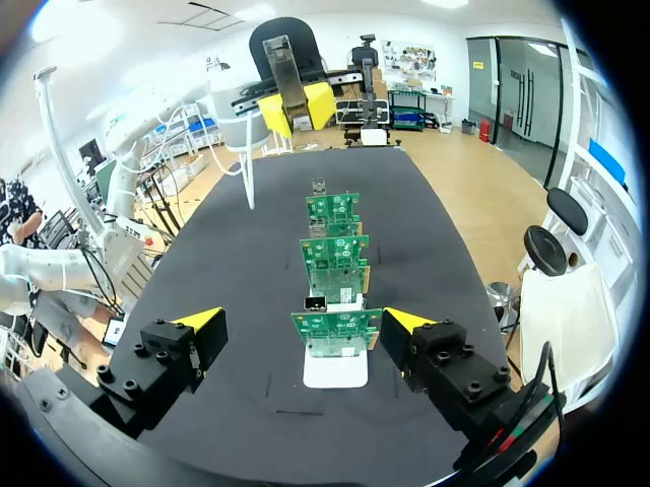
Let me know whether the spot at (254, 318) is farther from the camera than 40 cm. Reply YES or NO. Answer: NO
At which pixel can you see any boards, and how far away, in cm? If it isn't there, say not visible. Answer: (334, 334), 17.1 cm
